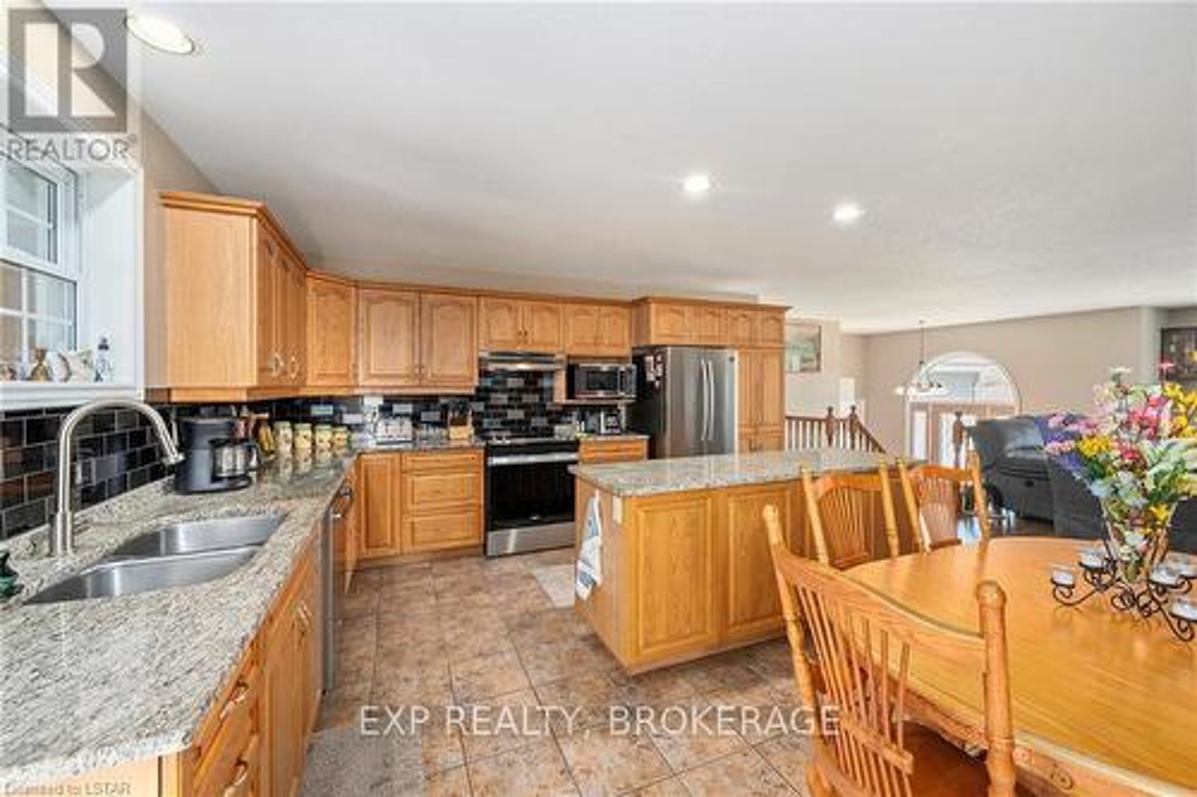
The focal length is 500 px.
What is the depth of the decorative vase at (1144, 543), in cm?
131.8
